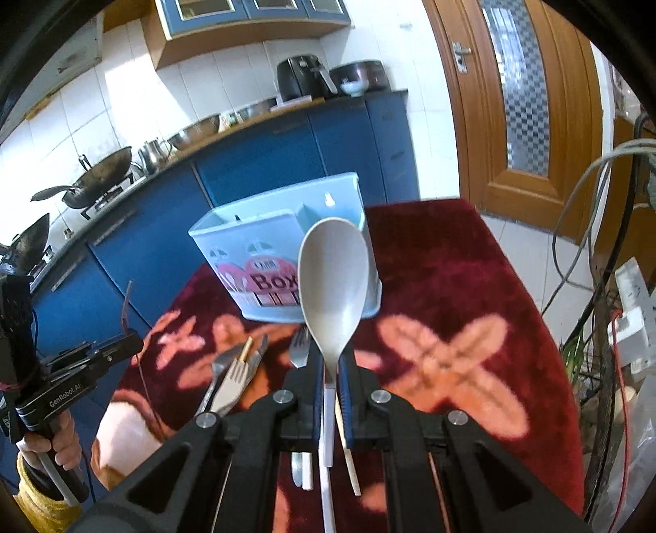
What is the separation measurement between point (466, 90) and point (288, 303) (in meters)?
1.42

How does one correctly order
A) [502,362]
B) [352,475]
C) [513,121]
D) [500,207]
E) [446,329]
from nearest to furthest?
[352,475] → [502,362] → [446,329] → [513,121] → [500,207]

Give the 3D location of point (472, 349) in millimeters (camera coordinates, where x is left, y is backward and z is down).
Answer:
(-137, -207, 61)

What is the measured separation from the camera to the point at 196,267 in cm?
70.6

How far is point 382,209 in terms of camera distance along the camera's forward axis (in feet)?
1.51

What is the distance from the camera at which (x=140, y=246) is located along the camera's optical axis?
55.3 centimetres

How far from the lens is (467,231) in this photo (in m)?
0.34

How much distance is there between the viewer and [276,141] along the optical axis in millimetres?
749

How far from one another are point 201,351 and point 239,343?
6.1 cm

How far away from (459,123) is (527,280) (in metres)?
0.90

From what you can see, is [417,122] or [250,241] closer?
[250,241]

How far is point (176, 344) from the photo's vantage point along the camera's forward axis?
0.32 metres

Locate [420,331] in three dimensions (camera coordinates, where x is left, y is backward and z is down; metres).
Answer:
(-0.094, -0.243, 0.047)

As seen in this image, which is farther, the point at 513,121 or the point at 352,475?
the point at 513,121

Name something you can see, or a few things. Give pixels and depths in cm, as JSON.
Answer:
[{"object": "box", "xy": [263, 234], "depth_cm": 21.9}, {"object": "pale grey spoon", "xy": [333, 283], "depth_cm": 10.2}]

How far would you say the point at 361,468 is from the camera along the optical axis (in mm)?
152

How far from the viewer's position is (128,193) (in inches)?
18.55

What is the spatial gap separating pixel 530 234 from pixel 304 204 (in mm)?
1430
